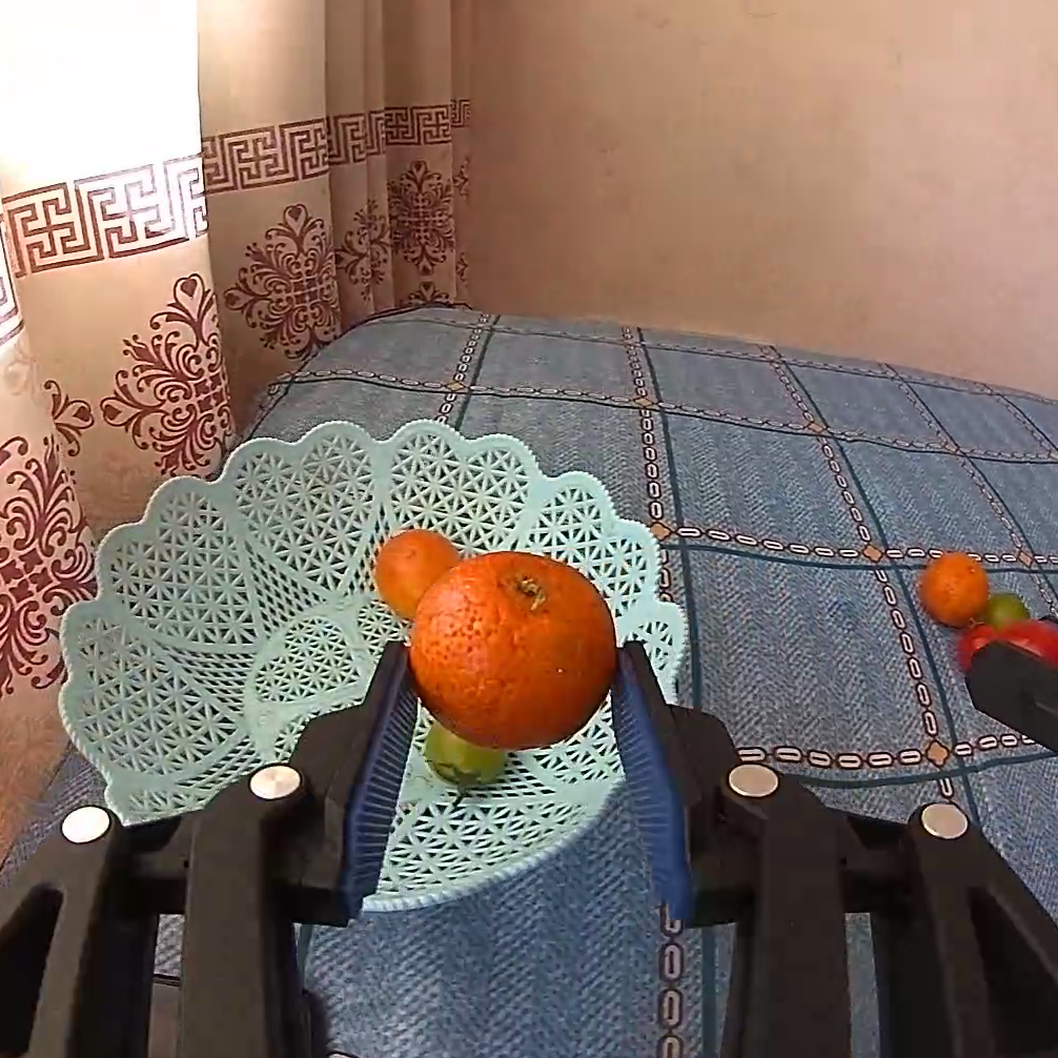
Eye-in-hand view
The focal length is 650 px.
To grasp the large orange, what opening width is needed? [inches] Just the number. 1.4
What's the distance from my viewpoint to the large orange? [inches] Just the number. 4.1
